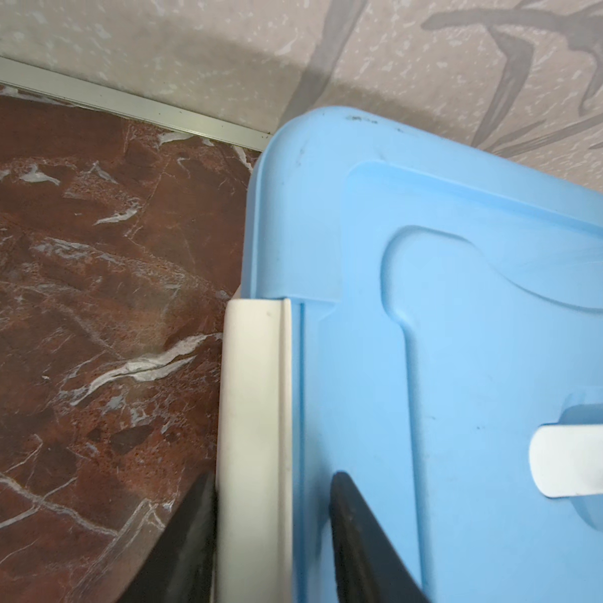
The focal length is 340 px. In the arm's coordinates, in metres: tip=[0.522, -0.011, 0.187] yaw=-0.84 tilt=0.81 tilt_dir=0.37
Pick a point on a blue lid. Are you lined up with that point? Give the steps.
Blue lid: pixel (502, 304)
Going straight down, the gripper lands at: (272, 495)
Offset right in the image ≈ 0.097 m
Offset up in the image ≈ 0.058 m
Image right, in the arm's axes = (cos(yaw), sin(yaw)) = (cos(-0.84), sin(-0.84)) = (0.667, -0.745)
Image up, in the arm's axes = (-sin(yaw), cos(yaw)) = (0.745, 0.667)
Move = offset right × image right + offset up × image up = 0.097 × (0.667, -0.745) + 0.058 × (0.745, 0.667) = (0.108, -0.034) m
New position = tip + move = (0.522, -0.011) + (0.108, -0.034) = (0.630, -0.045) m
Length of the move = √(0.108² + (-0.034)²) = 0.113 m
Lined up (within 0.02 m)? 0.113 ≥ 0.02, so no
